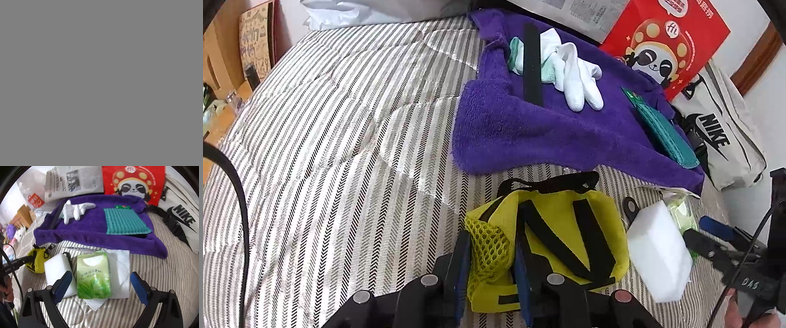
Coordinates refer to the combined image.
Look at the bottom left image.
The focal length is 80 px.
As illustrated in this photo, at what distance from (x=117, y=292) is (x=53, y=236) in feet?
0.645

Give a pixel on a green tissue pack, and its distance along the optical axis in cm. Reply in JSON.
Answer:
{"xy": [93, 276], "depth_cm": 10.7}

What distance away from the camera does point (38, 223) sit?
11.00 inches

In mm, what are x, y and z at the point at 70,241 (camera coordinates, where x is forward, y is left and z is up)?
(177, 75, 24)

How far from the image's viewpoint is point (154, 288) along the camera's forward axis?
0.060 meters

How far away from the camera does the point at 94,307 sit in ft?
0.354

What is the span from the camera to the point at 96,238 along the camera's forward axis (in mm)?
147

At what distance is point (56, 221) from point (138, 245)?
0.254 metres

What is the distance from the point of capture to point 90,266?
116mm

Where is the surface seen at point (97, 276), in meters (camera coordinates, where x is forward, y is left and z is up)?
(0.107, 0.005, -0.038)

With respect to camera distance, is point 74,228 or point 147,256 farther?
point 74,228

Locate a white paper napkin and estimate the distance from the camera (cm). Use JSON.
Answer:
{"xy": [120, 273], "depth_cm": 13.6}

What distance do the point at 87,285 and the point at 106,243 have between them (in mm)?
86

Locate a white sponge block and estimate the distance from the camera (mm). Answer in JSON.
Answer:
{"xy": [58, 272], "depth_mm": 113}

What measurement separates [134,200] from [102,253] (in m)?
0.240

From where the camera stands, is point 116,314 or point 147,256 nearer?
point 116,314

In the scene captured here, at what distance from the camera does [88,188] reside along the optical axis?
0.233 meters

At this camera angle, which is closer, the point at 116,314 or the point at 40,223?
the point at 116,314

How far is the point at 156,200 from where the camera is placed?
192 mm

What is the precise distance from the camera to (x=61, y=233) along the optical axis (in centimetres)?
16.1
